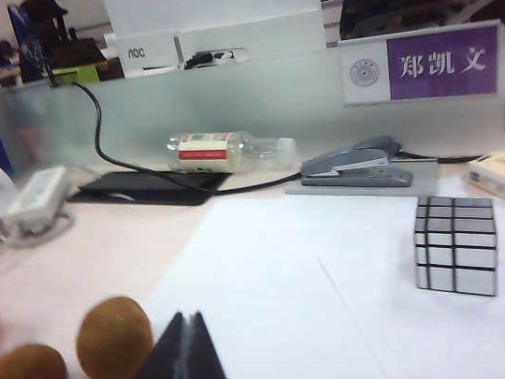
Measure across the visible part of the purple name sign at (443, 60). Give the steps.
Actual span ≈ 7.8 cm
Edge pixels: (441, 33), (446, 96)
Apparent span = √((446 - 441)² + (96 - 33)²) = 63 px
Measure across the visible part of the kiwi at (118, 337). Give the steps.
Actual span ≈ 5.8 cm
Edge pixels: (77, 337), (151, 337)
Apparent span = 151 - 77 = 74 px
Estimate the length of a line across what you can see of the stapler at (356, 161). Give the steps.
Actual span ≈ 5.4 cm
Edge pixels: (356, 144), (356, 186)
Apparent span = 186 - 144 = 42 px
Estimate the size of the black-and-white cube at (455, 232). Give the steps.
Actual span ≈ 7.6 cm
Edge pixels: (454, 291), (457, 198)
Apparent span = √((457 - 454)² + (291 - 198)²) = 93 px
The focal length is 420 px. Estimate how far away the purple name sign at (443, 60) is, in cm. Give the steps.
Depth = focal length × actual span / apparent span = 420 × 7.8 / 63 = 52.0 cm
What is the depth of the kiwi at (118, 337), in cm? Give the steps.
Depth = focal length × actual span / apparent span = 420 × 5.8 / 74 = 32.9 cm
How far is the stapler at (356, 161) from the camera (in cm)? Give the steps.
Depth = focal length × actual span / apparent span = 420 × 5.4 / 42 = 54.0 cm
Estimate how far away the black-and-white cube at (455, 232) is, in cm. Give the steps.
Depth = focal length × actual span / apparent span = 420 × 7.6 / 93 = 34.3 cm
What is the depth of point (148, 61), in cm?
97.0
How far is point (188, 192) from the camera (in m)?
0.629
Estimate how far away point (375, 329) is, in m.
0.331
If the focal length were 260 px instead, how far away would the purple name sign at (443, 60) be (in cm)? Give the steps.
Depth = focal length × actual span / apparent span = 260 × 7.8 / 63 = 32.2 cm
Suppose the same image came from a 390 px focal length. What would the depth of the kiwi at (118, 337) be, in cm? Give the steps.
Depth = focal length × actual span / apparent span = 390 × 5.8 / 74 = 30.6 cm
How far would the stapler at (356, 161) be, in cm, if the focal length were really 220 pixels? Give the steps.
Depth = focal length × actual span / apparent span = 220 × 5.4 / 42 = 28.3 cm
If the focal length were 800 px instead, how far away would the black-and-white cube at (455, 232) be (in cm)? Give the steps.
Depth = focal length × actual span / apparent span = 800 × 7.6 / 93 = 65.4 cm
